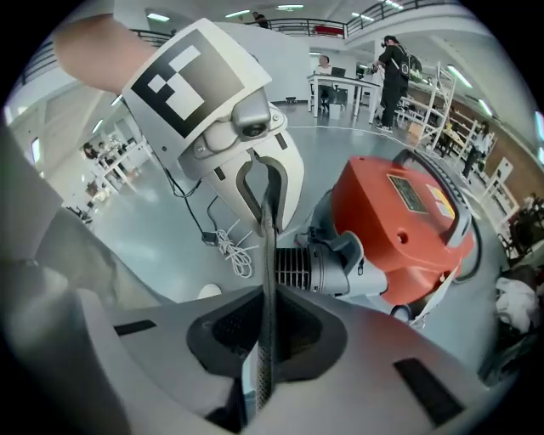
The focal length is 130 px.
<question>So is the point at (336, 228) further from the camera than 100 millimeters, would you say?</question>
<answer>Yes.</answer>
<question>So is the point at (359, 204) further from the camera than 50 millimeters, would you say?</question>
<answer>Yes.</answer>
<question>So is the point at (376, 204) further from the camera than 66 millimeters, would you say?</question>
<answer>Yes.</answer>
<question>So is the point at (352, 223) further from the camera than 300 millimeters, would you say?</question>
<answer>No.</answer>
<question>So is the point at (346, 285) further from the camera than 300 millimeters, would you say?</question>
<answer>No.</answer>
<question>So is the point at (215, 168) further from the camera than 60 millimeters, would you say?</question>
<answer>Yes.</answer>
